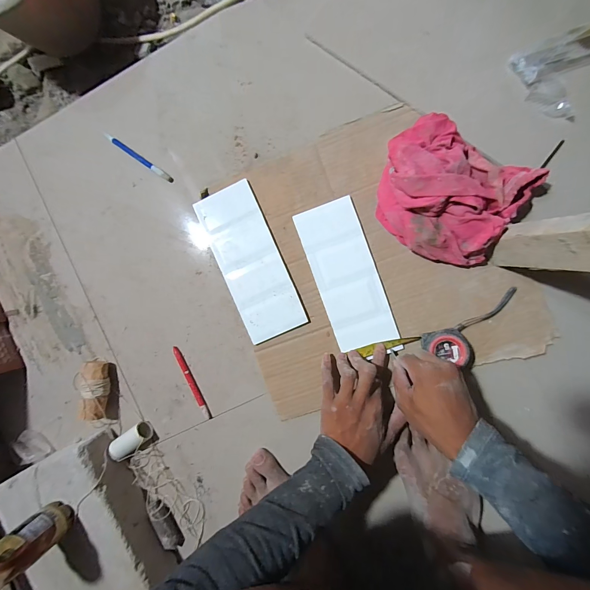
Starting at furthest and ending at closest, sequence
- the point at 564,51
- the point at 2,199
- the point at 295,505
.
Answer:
the point at 2,199 > the point at 564,51 > the point at 295,505

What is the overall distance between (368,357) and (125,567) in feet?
1.53

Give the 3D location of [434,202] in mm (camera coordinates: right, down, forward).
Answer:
(175, -115, 372)

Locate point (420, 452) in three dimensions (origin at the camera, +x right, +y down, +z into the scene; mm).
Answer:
(189, 237, 446)

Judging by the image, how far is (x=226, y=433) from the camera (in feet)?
1.64

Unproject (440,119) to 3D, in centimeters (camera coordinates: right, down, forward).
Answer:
(20.2, -24.4, 41.2)

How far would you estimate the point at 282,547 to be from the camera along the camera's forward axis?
31.2 cm

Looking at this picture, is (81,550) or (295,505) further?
(81,550)

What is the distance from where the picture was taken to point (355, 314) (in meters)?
0.46

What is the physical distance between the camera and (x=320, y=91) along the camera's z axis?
471 millimetres

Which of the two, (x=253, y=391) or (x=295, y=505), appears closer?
(x=295, y=505)

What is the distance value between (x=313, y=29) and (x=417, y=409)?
0.58 meters

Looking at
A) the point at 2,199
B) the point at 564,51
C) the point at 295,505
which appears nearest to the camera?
the point at 295,505

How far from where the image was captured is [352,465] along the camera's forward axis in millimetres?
373

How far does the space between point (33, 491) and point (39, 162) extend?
0.53 metres

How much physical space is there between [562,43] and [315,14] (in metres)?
0.35

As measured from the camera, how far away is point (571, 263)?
33.5 centimetres

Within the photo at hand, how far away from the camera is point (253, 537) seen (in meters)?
0.31

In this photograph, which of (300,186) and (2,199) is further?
(2,199)

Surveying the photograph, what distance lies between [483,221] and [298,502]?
40.9cm

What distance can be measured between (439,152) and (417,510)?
497mm

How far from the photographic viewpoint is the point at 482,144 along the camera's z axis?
1.424ft

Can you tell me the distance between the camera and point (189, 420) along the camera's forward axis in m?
0.50
